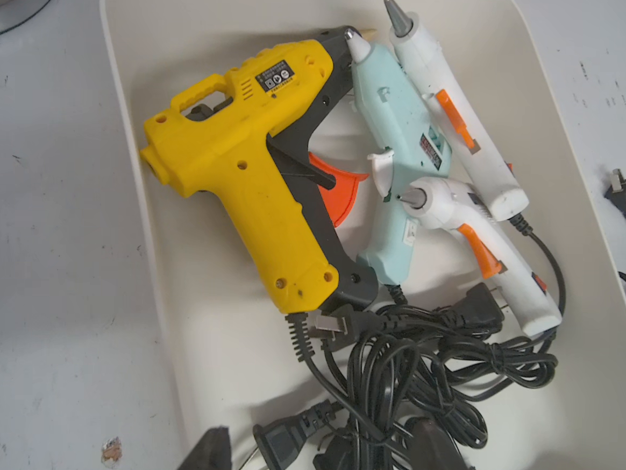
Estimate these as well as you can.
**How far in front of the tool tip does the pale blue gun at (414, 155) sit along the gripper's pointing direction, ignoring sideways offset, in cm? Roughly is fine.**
I'd say 16 centimeters.

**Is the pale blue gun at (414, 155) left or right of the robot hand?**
Right, no doubt.

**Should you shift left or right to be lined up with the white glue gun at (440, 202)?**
Right, as far as I can tell.

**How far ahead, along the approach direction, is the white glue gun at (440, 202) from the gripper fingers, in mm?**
Still 130 millimeters.

